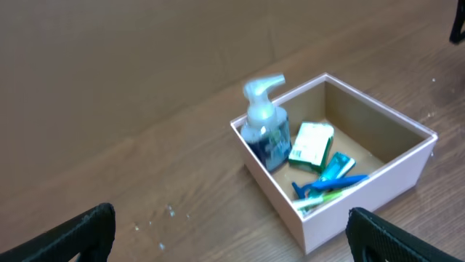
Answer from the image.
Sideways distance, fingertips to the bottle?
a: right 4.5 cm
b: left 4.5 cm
a

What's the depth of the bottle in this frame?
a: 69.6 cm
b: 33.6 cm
b

